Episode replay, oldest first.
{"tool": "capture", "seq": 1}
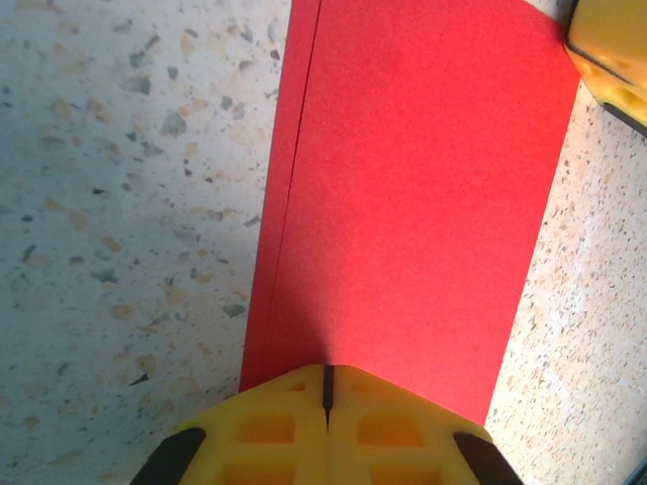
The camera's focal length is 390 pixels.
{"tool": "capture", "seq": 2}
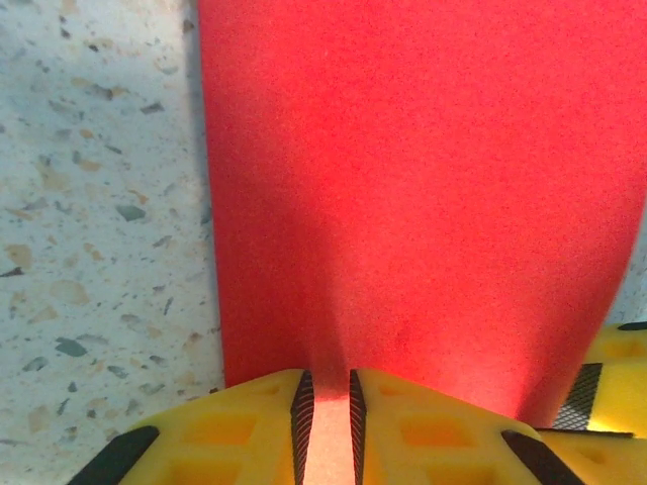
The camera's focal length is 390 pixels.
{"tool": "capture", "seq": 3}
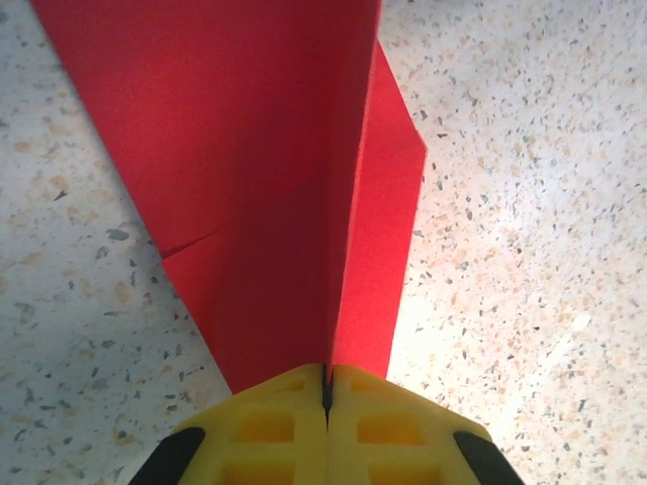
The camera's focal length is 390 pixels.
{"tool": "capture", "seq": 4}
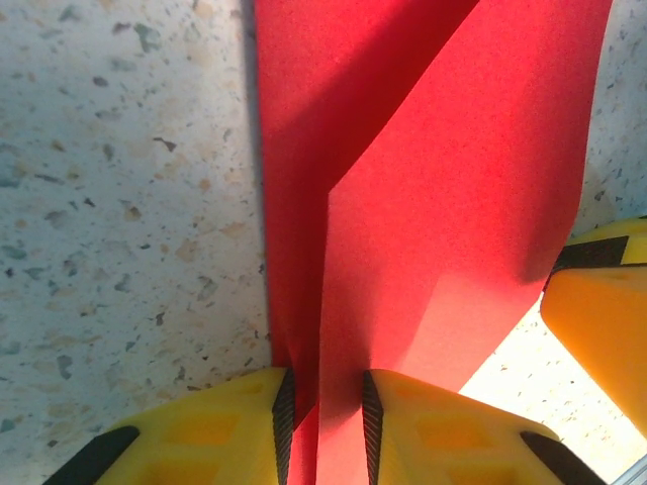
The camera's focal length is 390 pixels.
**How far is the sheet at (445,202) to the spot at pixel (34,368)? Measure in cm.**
Roughly 8.8 centimeters

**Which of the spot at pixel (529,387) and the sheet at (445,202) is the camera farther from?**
The spot at pixel (529,387)

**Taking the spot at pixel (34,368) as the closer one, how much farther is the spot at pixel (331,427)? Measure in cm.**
Roughly 3.5 centimeters

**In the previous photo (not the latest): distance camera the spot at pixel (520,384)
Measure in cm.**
Roughly 15.0 centimeters

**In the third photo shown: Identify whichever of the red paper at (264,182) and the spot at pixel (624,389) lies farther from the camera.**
The spot at pixel (624,389)

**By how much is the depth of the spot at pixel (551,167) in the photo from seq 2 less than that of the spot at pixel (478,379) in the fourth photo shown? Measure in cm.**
3.5 centimeters

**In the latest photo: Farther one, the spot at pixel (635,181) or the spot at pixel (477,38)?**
The spot at pixel (635,181)

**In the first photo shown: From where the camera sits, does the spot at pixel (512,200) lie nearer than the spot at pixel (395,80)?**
No

